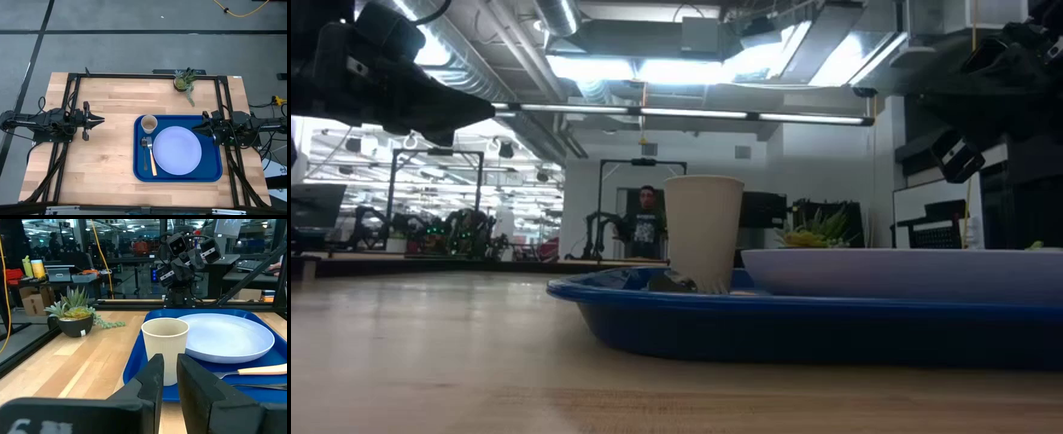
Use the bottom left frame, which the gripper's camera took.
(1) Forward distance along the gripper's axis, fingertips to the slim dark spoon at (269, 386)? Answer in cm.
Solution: 18.8 centimeters
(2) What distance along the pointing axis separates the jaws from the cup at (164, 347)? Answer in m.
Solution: 0.188 meters
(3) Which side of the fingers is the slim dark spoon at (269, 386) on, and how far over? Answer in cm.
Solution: right by 19.8 centimeters
